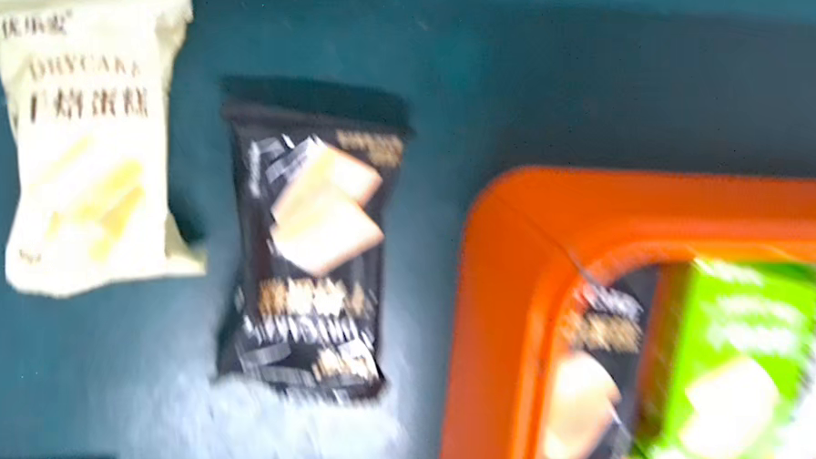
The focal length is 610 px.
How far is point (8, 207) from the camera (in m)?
0.167
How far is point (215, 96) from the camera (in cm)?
16.7
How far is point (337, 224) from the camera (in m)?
0.163
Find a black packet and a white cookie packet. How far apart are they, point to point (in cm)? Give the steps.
Black packet: at (316, 167), depth ≈ 15.9 cm
White cookie packet: at (86, 49), depth ≈ 14.6 cm
Offset across the image ≈ 6.0 cm
Depth offset = 15.9 − 14.6 = 1.3 cm
Straight-line distance = √(offset across the image² + depth offset²) = √(6.0² + 1.3²) = 6.1 cm
